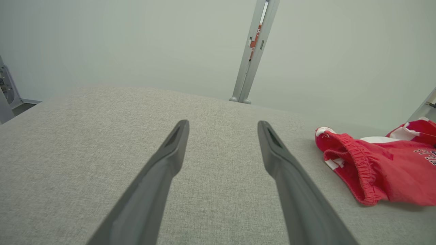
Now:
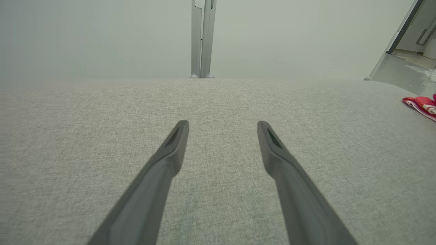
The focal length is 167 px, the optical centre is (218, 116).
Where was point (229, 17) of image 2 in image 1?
[272, 58]
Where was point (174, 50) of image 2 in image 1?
[223, 77]
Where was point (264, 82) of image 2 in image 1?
[295, 117]
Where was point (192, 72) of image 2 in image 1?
[233, 97]
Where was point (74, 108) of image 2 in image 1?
[167, 112]
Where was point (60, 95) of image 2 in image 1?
[156, 102]
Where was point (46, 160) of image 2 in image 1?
[160, 140]
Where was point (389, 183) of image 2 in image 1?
[377, 204]
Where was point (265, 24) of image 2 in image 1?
[303, 67]
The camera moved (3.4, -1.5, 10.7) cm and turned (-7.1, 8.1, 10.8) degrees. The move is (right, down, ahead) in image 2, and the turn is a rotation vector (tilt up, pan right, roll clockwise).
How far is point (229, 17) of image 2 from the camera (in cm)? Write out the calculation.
In image 1: (272, 58)
Lens distortion: small
Without the rotation = (272, 58) rotated by (7.1, -8.1, -10.8) degrees = (235, 29)
Shift in y = 29 - 17 = 12 px
Pixels from centre = 29 - 116 = -87 px
Depth = (focal length × move down - pixels from centre × move ahead) / shift = (167 × (-1.5) - (-87) × 10.7) / 12 = (-250.5 - (-930.9)) / 12 = 680.4 / 12 = 56.7 cm
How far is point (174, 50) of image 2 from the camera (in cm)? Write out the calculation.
In image 1: (223, 77)
Lens distortion: small
Without the rotation = (223, 77) rotated by (7.1, -8.1, -10.8) degrees = (189, 56)
Shift in x = 189 - 174 = 15 px
Pixels from centre = 189 - 218 = -29 px
Depth = (focal length × move right - pixels from centre × move ahead) / shift = (167 × 3.4 - (-29) × 10.7) / 15 = (567.8 - (-310.3)) / 15 = 878.1 / 15 = 58.5 cm
